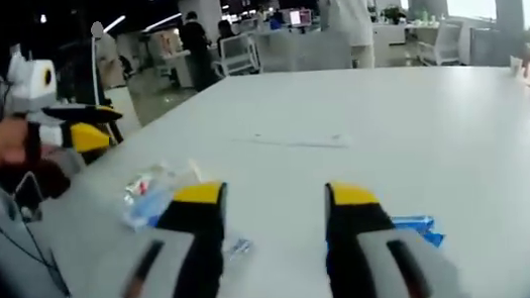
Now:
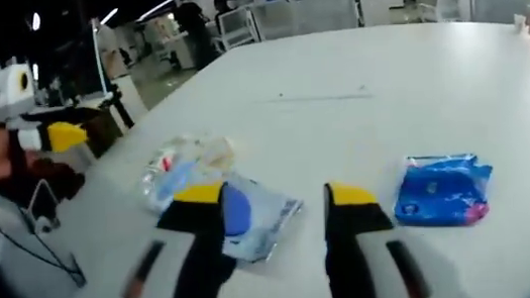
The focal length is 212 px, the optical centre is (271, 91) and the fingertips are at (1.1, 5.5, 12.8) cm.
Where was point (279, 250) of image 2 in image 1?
[231, 276]
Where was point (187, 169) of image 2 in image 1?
[159, 196]
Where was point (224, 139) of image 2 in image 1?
[195, 174]
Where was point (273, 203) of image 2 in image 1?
[230, 238]
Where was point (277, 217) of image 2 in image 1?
[231, 250]
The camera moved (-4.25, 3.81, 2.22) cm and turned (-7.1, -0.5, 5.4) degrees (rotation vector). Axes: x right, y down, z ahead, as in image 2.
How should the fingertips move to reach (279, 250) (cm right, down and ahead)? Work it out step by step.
Match in image 1: (231, 276)
Lens distortion: too large to triangulate
Estimated depth: about 19.6 cm
Right of the camera: about 0.9 cm
Down from the camera: about 18.4 cm
From the fingertips = (right, down, depth) - fingertips = (0.9, 18.4, 19.6) - (1.1, 5.5, 12.8) = (-0.2, 12.9, 6.8) cm
Is that point where the fingertips would close? no
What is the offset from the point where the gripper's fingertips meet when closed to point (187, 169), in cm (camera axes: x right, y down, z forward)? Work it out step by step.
Match in image 1: (159, 196)
Lens distortion: too large to triangulate
Estimated depth: about 30.9 cm
Right of the camera: about -13.7 cm
Down from the camera: about 12.6 cm
From the fingertips = (right, down, depth) - fingertips = (-13.7, 12.6, 30.9) - (1.1, 5.5, 12.8) = (-14.8, 7.1, 18.1) cm
Is that point where the fingertips would close? no
